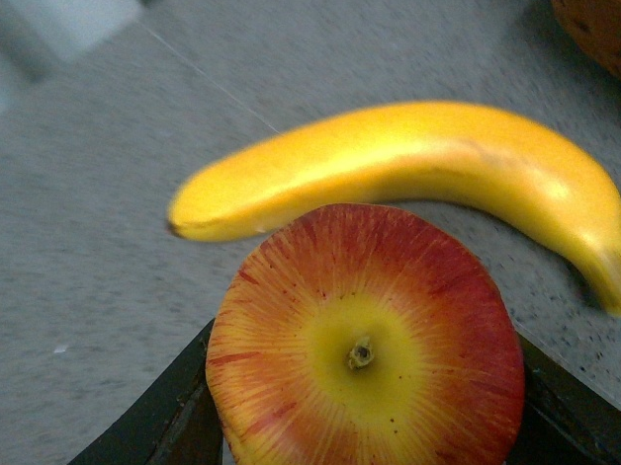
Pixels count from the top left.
Input: depth from camera for the point at [394, 333]
I need it in inches. Leave out the unit.
Output: 2.7
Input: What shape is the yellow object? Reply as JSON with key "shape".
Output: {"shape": "long and curved"}
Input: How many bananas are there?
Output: One banana
Input: What's the depth to the apple near [366, 343] in inches? Leave out the unit.
Output: 2.7
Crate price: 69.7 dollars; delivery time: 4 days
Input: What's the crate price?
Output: 69.7 dollars
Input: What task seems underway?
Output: Gripping an apple
Input: between the point at [155, 116] and the point at [583, 319] which is further from camera
Output: point at [155, 116]
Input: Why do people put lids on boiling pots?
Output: A lid keeps the heat in, so the water boils faster.
Input: how far is it the apple near [366, 343] to the point at [50, 305]
I need it in inches. Leave out the unit.
Output: 7.5
